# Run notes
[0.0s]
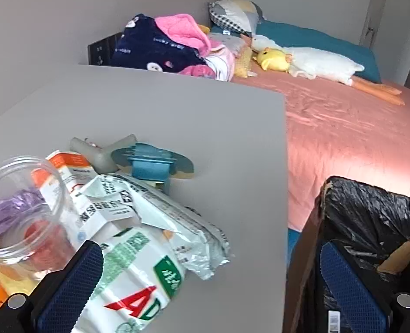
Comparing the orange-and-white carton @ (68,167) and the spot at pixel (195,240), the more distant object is the orange-and-white carton @ (68,167).
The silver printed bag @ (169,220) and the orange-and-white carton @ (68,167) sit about 5 inches from each other.
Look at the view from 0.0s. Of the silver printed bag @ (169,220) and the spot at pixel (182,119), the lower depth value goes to the silver printed bag @ (169,220).
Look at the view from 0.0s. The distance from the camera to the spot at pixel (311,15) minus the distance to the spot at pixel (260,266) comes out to 88 inches.
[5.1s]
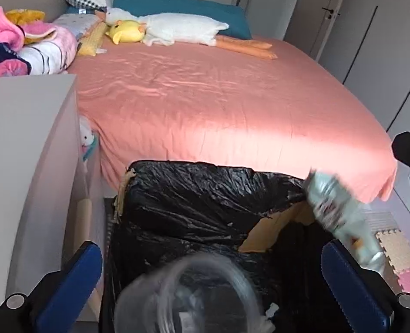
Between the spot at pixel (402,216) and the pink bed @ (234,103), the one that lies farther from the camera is the spot at pixel (402,216).
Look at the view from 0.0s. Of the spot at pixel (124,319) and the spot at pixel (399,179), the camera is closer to the spot at pixel (124,319).
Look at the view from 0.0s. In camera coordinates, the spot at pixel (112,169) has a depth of 11 inches.
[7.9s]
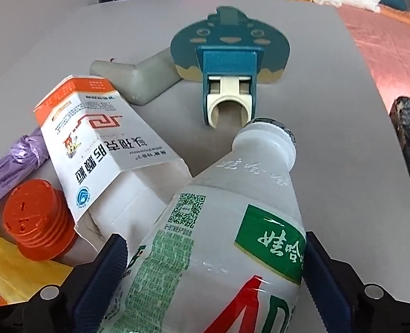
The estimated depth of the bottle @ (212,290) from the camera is 3 inches.
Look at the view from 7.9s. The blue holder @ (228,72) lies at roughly 6 inches from the camera.
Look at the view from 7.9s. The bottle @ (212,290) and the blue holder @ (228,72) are 5 inches apart.
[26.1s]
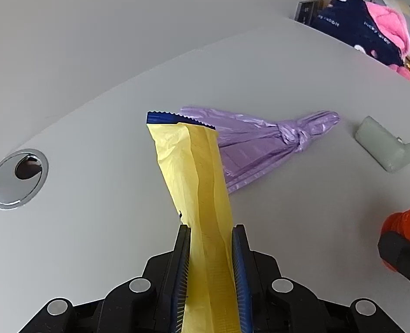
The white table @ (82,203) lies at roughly 7 inches from the camera.
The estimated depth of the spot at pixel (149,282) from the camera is 3 inches.
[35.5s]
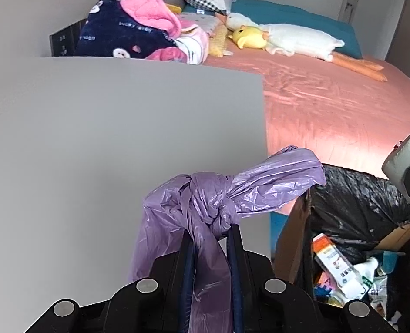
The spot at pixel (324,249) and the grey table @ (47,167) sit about 19 inches from each other.
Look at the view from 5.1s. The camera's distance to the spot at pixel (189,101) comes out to 39 inches.
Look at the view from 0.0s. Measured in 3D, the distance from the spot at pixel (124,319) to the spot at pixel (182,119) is 12 inches.
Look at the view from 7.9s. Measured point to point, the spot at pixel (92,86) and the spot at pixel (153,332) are 7 inches apart.
